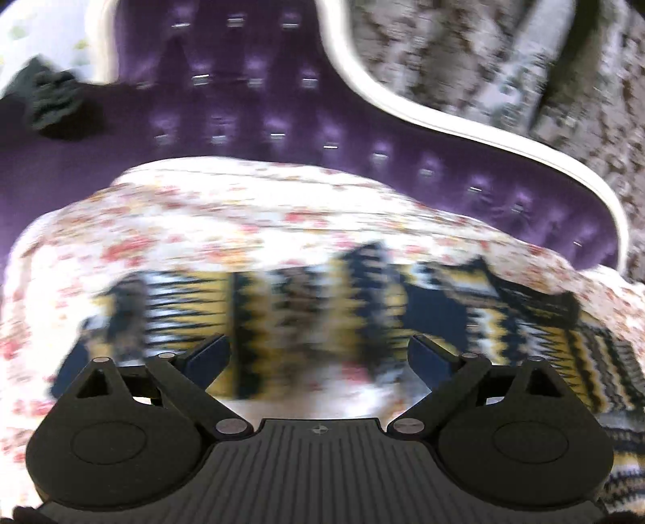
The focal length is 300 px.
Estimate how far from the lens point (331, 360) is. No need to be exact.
Looks like 0.20 meters.

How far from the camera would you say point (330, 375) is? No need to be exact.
0.19 meters from the camera.

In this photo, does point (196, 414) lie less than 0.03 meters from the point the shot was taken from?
nope

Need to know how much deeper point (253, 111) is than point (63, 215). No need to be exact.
Just about 0.20 meters.

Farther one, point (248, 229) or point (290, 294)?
Point (248, 229) is deeper.

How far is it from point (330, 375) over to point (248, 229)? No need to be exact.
Looks like 0.16 meters.

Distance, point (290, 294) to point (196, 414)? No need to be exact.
Somewhere around 0.18 meters.

